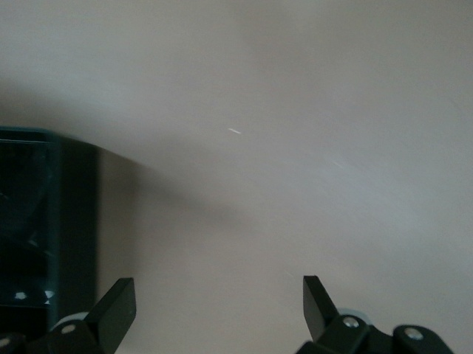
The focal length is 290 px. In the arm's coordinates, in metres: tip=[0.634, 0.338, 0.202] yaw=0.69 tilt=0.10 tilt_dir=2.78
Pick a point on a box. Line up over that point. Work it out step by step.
Box: at (38, 220)
Where the gripper would land: (236, 219)
Gap right in the image ≈ -0.247 m
Gap up in the image ≈ 0.003 m
Image right, in the arm's axes = (cos(yaw), sin(yaw)) = (cos(0.69), sin(0.69)) = (0.771, 0.637)
Image up, in the arm's axes = (-sin(yaw), cos(yaw)) = (-0.637, 0.771)
Move = gap right × image right + gap up × image up = -0.247 × (0.771, 0.637) + 0.003 × (-0.637, 0.771) = (-0.192, -0.155) m
Goal = tip + move = (0.634, 0.338) + (-0.192, -0.155) = (0.442, 0.183) m
Distance to move = √((-0.192)² + (-0.155)²) = 0.247 m
Already lined up (within 0.02 m)? 0.247 ≥ 0.02, so no
